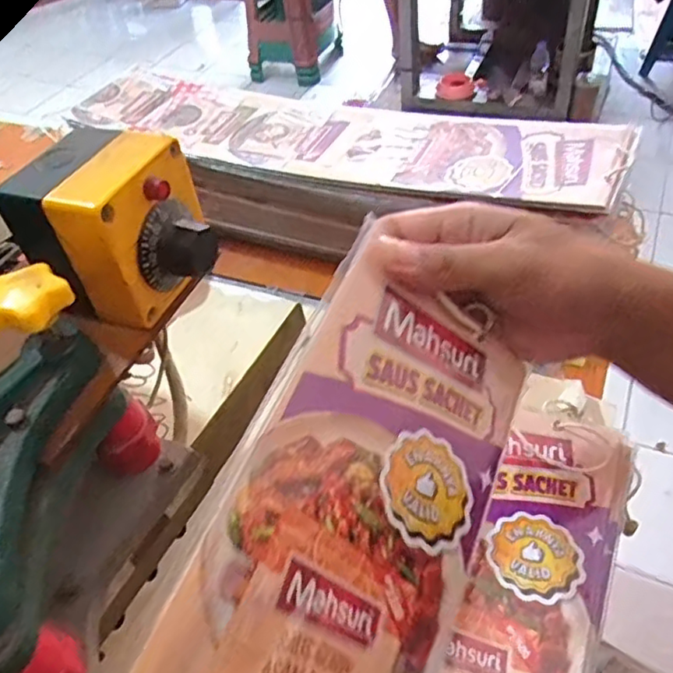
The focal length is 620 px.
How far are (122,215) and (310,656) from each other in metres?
0.21

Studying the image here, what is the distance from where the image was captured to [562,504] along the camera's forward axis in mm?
389

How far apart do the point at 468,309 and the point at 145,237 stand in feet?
0.57

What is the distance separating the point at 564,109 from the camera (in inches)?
104.15

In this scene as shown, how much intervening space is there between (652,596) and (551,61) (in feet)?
6.92

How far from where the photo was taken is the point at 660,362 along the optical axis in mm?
343

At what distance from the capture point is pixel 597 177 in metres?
0.47

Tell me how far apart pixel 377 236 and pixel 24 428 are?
0.605 feet

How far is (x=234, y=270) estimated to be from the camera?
0.68 metres

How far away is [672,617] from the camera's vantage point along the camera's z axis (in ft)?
3.66

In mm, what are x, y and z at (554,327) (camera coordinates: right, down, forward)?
(113, -5, 321)

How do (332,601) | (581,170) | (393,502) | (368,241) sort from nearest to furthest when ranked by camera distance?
(332,601), (393,502), (368,241), (581,170)

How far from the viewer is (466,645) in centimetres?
34.0

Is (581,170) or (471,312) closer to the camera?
(471,312)

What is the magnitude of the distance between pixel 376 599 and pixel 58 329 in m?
0.19

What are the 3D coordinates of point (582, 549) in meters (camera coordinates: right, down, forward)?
(0.146, 0.126, 0.367)

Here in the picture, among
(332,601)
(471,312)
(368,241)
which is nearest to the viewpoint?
(332,601)

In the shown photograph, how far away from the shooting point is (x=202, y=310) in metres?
0.62

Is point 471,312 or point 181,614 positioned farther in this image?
point 471,312

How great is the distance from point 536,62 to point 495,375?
2616 mm

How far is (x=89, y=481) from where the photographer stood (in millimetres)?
335

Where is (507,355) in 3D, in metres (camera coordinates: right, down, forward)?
(0.095, 0.011, 0.345)

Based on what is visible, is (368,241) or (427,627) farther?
(368,241)
